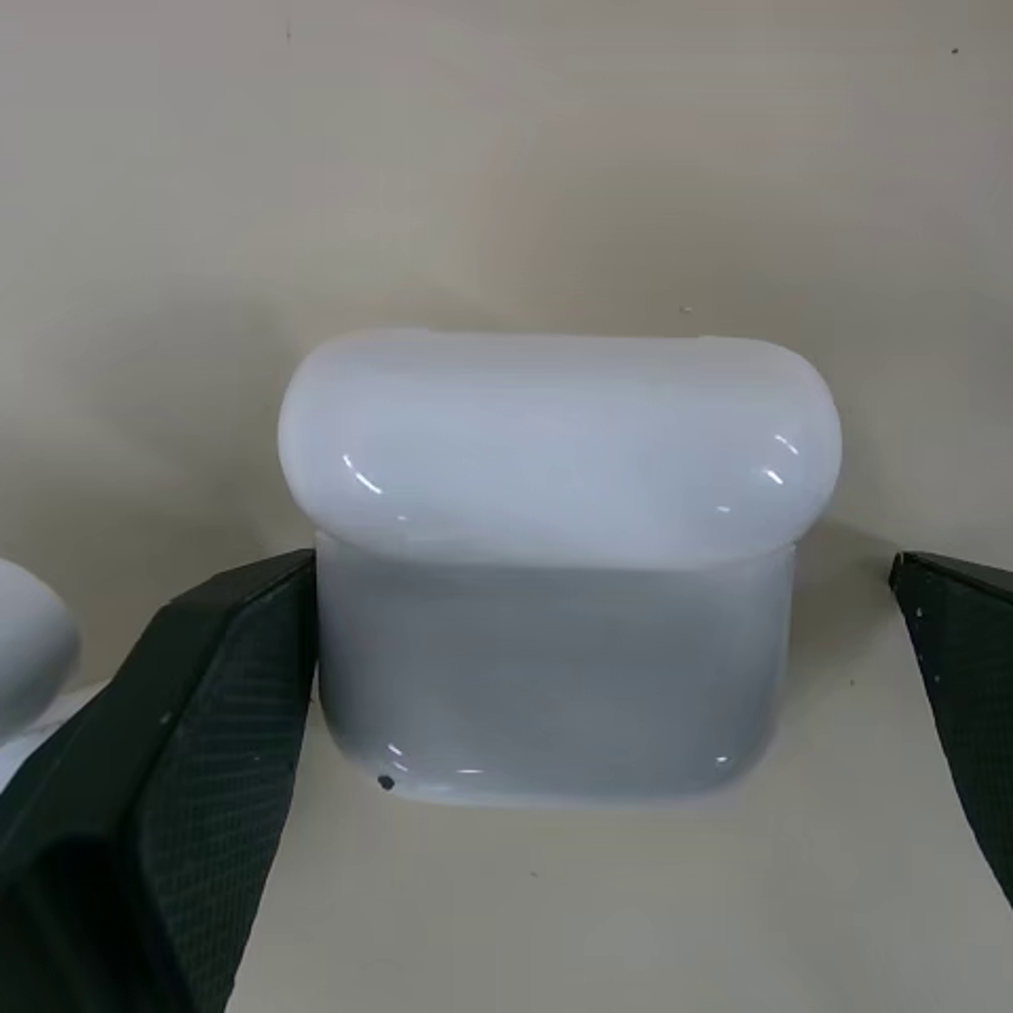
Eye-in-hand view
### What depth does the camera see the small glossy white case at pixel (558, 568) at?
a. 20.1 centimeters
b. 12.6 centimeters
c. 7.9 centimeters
c. 7.9 centimeters

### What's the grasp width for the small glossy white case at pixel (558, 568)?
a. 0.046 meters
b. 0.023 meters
a. 0.046 meters

